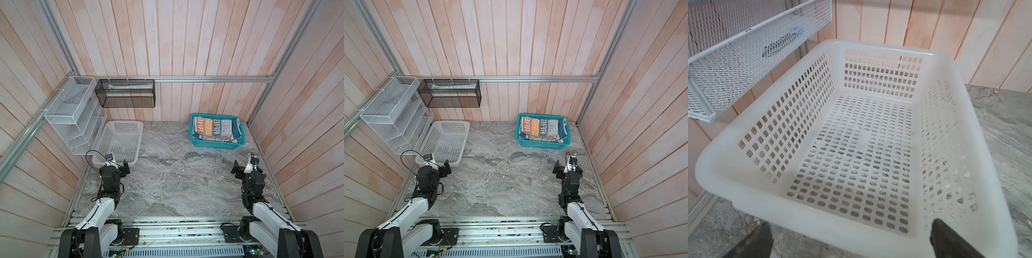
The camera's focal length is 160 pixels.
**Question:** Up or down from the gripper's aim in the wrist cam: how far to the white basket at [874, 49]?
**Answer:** 9.0cm up

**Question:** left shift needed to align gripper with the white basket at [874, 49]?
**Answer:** nope

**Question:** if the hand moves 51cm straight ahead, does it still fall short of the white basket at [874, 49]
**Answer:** nope

